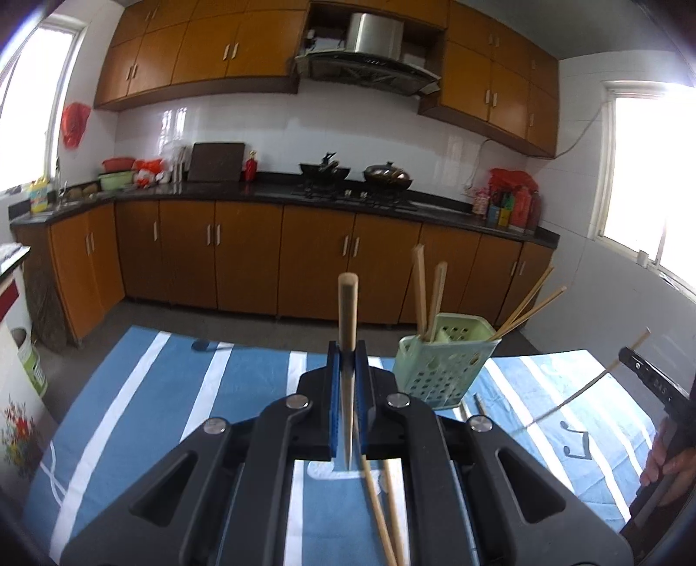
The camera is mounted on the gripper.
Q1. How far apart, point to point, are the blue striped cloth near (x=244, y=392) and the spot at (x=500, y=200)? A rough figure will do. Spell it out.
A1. Two hundred seventeen centimetres.

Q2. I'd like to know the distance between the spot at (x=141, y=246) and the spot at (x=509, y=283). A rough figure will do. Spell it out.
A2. Two hundred forty-four centimetres.

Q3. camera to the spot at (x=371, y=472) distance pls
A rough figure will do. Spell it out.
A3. Twenty-seven centimetres.

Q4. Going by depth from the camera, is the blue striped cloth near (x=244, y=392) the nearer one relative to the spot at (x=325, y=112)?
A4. Yes.

